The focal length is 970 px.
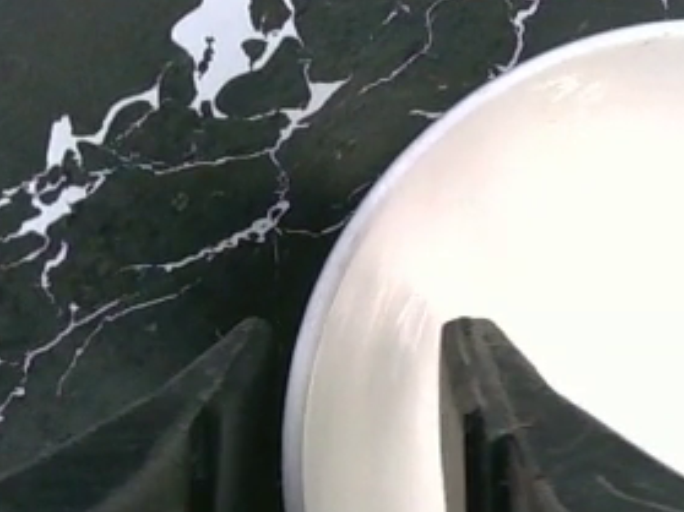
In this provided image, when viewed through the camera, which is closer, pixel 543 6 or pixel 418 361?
pixel 418 361

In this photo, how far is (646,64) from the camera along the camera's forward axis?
0.13 metres

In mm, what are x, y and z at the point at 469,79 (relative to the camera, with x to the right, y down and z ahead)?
(26, -35, 191)

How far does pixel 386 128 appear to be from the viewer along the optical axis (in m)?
0.19

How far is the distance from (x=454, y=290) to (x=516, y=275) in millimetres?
12

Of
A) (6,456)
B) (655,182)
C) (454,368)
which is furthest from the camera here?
(6,456)

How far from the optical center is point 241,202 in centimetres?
19.0

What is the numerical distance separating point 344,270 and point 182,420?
0.04 m

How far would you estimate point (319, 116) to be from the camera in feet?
0.63

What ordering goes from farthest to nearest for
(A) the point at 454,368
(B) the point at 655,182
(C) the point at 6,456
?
(C) the point at 6,456 → (B) the point at 655,182 → (A) the point at 454,368

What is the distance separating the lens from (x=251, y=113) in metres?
0.19

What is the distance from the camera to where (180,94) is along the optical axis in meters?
0.19

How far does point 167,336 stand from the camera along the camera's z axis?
0.19m

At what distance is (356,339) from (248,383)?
23mm

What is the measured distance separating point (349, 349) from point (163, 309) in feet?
0.22

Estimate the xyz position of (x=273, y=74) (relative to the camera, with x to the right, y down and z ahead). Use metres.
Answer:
(-0.013, -0.036, 0.191)

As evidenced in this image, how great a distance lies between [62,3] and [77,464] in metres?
0.13

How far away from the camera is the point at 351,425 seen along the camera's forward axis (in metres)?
0.14

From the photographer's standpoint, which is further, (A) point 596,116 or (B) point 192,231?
(B) point 192,231

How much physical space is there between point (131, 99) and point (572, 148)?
9.0 centimetres

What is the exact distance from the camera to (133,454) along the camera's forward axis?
91 millimetres

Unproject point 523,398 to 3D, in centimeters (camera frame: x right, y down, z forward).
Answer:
(2.0, 1.6, 10.6)

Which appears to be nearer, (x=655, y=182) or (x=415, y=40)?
(x=655, y=182)
